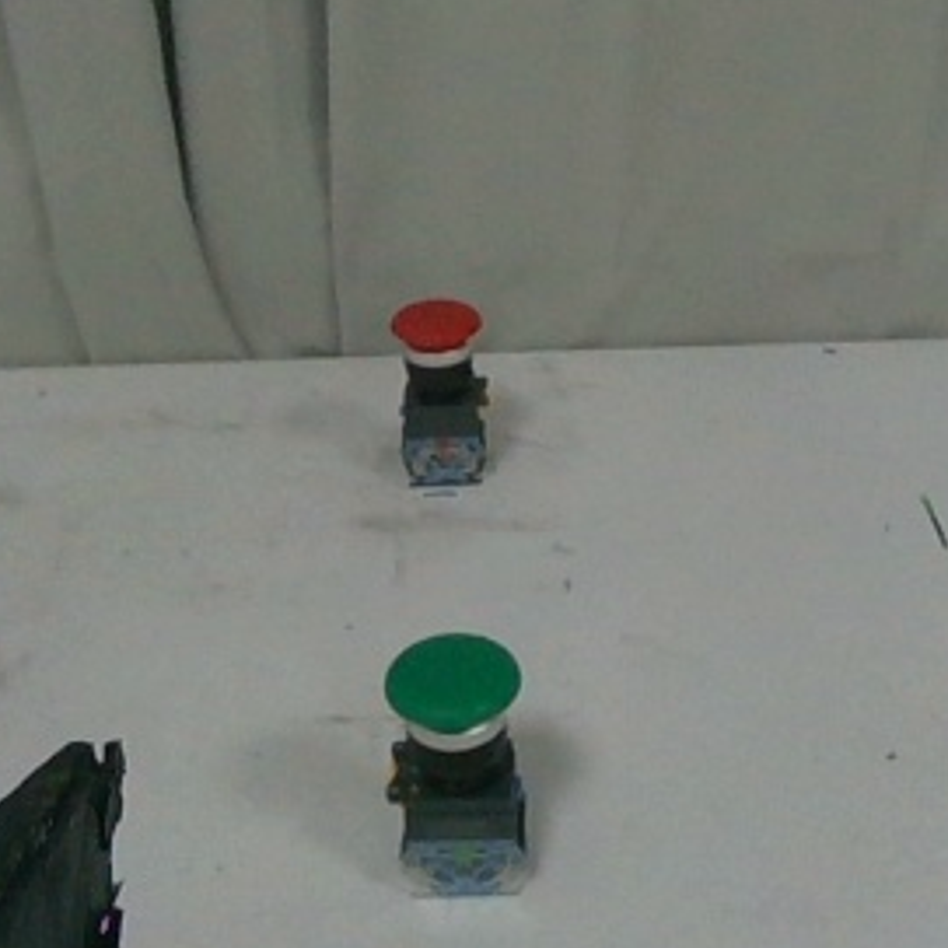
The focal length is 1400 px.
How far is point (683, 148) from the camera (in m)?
0.645
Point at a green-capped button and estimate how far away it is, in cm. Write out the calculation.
Pixel: (453, 683)
Opposite edges: (386, 683), (519, 683)
Apparent span = 519 − 386 = 133 px
True span ≈ 3.7 cm
Distance = focal length × true span ÷ apparent span = 1400 × 3.7 ÷ 133 = 38.9 cm
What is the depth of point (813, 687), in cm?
49.5
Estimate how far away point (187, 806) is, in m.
0.455
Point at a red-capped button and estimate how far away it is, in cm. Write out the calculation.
Pixel: (435, 330)
Opposite edges: (393, 327), (480, 327)
Apparent span = 480 − 393 = 87 px
True span ≈ 3.6 cm
Distance = focal length × true span ÷ apparent span = 1400 × 3.6 ÷ 87 = 57.9 cm
